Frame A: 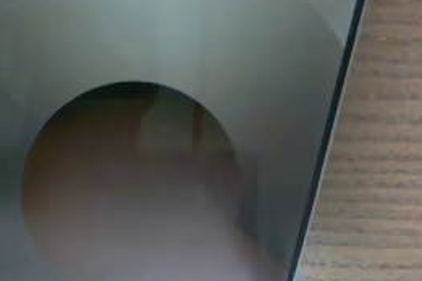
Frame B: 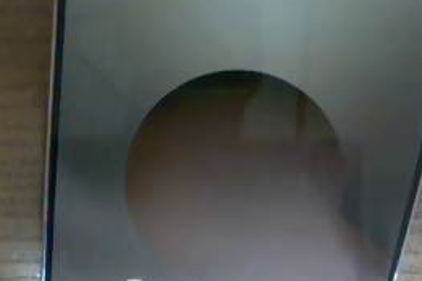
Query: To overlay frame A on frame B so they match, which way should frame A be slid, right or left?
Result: right
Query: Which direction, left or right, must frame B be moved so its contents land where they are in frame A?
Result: left
